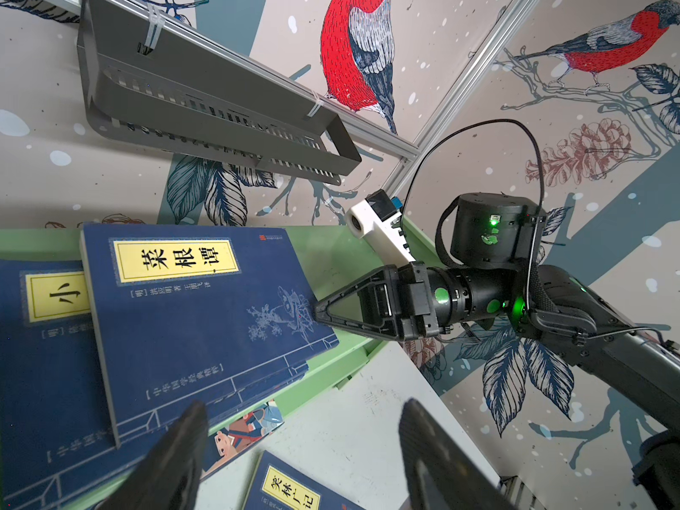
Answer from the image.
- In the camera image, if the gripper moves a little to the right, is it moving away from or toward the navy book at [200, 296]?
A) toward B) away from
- B
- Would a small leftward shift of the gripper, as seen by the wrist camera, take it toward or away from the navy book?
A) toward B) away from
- A
